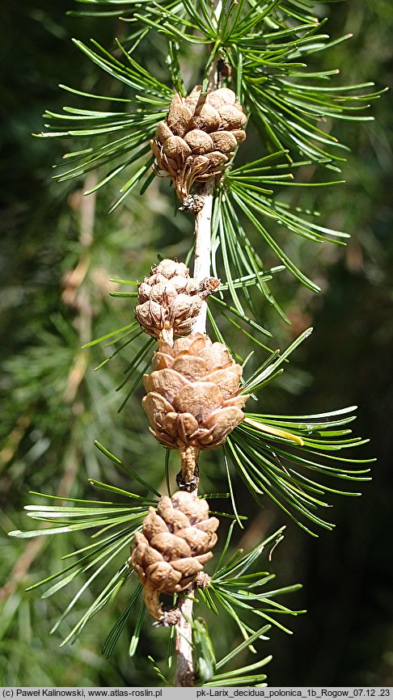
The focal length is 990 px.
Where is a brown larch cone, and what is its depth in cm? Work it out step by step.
Location: (192, 398)
Opposite edges: (189, 488), (196, 333)
Size in pixels = √((196 - 189)² + (488 - 333)²) = 155 px
Physical size ≈ 2.9 cm
Distance from the camera = focal length × physical size / size in pixels = 990 × 2.9 / 155 = 18.5 cm
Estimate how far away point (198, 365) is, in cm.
18.4
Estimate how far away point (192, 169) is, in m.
0.208
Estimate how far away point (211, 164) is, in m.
0.209
